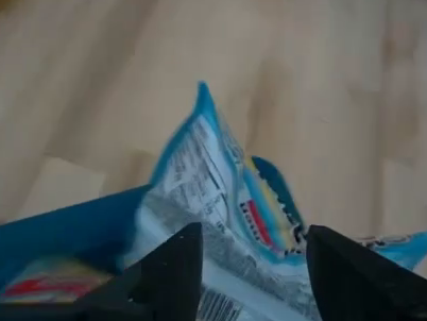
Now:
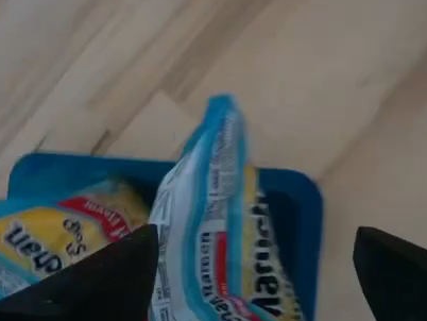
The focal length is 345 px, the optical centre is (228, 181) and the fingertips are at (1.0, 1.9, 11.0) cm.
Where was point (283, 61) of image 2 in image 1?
[162, 101]
